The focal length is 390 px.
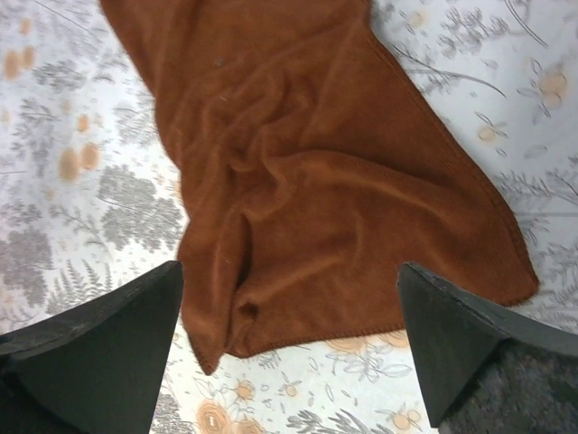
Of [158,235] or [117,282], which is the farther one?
[117,282]

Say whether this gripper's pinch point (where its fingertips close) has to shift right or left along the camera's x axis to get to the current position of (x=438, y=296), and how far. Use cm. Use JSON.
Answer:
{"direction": "right", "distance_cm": 4.1}

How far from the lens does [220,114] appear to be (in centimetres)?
31.6

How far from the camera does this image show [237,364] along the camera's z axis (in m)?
0.34

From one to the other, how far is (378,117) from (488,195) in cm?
8.5

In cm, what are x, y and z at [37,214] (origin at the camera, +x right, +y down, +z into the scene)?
(-31.8, -0.3, 49.4)

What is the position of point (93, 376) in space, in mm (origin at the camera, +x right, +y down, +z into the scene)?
(-42, 34, 84)

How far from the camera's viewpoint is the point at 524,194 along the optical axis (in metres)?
0.23

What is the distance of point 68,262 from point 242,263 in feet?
0.90

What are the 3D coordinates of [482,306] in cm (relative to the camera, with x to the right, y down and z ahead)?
(4.9, 2.2, 9.7)

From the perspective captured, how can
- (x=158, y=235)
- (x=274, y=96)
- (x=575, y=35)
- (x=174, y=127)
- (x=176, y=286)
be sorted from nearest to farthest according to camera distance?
(x=176, y=286) → (x=575, y=35) → (x=274, y=96) → (x=174, y=127) → (x=158, y=235)

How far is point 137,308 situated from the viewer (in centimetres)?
10.7

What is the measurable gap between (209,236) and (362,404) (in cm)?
17.4

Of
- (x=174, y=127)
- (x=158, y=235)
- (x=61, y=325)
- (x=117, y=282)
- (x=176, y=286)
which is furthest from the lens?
(x=117, y=282)

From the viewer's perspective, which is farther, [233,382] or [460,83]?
[233,382]

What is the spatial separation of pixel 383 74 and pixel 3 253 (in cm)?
55.9

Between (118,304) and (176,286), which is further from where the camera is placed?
(176,286)

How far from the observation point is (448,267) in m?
0.24

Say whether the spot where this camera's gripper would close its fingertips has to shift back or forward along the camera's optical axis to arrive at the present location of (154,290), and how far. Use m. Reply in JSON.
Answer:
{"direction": "back", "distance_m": 0.029}

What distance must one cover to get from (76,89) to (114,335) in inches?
17.24

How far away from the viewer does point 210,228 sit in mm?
318

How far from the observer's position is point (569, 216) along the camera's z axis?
22.0 centimetres

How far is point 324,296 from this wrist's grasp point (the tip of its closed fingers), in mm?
149

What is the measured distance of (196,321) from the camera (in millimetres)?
314

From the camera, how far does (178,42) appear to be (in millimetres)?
345

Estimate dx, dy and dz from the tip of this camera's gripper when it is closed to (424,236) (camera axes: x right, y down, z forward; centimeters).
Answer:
(8.7, -0.7, 10.0)

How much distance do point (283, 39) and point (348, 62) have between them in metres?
0.06
